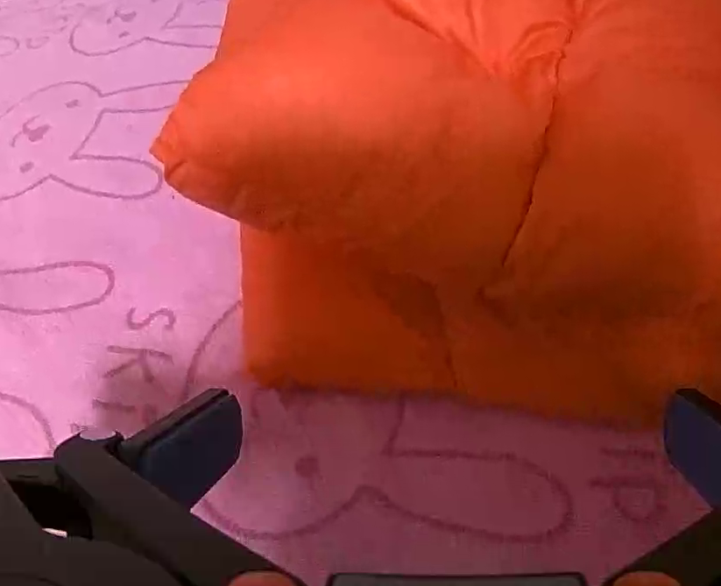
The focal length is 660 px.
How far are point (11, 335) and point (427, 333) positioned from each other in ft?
0.42

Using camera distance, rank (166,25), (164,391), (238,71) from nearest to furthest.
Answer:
(238,71) → (164,391) → (166,25)

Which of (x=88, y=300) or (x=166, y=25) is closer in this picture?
(x=88, y=300)

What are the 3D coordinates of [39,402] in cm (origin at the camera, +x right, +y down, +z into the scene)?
(-9.1, 3.2, 16.7)

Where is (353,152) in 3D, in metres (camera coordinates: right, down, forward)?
(-0.001, -0.025, 0.115)

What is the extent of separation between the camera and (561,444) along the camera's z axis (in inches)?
6.09

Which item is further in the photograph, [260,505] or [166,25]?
[166,25]

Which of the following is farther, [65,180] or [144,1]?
[144,1]

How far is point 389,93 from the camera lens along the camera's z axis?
4.52 inches

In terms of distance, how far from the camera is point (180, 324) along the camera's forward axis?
0.18m

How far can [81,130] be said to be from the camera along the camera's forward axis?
0.24m

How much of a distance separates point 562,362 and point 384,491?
2.03 inches

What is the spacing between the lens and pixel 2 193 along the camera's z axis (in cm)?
22.3

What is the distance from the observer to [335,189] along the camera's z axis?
4.68 inches

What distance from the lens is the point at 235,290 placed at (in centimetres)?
19.0

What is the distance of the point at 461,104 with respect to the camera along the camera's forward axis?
4.54 inches

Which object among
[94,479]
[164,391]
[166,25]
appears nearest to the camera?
[94,479]

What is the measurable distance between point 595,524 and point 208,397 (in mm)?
92

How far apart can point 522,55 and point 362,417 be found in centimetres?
9.4

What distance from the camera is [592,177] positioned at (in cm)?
11.1

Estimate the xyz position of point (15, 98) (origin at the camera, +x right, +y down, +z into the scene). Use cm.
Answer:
(-16.3, -8.5, 26.5)

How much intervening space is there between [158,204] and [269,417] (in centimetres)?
9.1
